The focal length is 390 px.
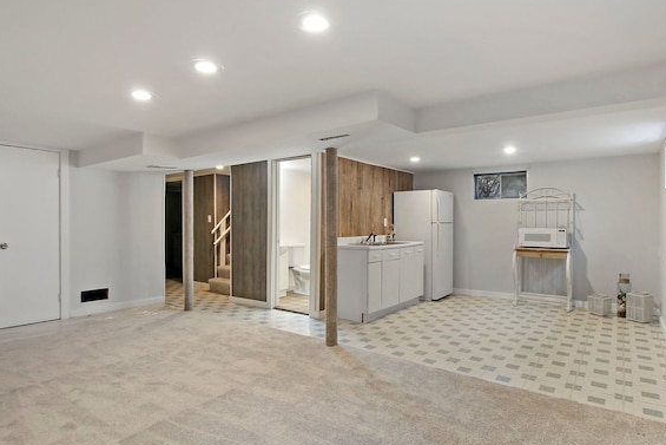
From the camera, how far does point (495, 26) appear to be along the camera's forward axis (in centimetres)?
208

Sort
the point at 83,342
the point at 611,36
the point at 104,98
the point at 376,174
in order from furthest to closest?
1. the point at 376,174
2. the point at 83,342
3. the point at 104,98
4. the point at 611,36

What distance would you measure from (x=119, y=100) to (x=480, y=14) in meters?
2.88

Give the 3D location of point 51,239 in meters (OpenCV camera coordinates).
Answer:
(-3.77, 0.22, 5.37)

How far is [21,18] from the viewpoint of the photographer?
2015 mm

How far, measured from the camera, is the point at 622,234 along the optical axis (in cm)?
554

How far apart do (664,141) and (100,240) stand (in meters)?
7.43

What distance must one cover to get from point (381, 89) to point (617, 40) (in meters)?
1.49

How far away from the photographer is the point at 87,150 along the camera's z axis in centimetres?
539

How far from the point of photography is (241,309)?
18.9ft

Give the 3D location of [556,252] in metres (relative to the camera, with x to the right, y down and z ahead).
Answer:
(3.23, 0.42, 5.63)

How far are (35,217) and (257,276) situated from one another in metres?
2.97

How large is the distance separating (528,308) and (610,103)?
3782 mm

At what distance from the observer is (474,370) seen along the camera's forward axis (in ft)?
11.0

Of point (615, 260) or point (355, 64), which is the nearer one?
point (355, 64)

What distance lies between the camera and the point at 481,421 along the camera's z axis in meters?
2.49

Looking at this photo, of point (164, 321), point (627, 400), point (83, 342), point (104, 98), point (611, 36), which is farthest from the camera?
point (164, 321)

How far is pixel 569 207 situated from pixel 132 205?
22.1 feet

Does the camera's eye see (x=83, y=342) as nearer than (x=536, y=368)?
No

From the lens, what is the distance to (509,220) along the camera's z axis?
651 cm

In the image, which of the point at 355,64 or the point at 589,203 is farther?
the point at 589,203

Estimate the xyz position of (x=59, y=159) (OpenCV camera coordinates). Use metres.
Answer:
(-3.72, -0.85, 5.44)

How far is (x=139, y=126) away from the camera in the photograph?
4.23 meters
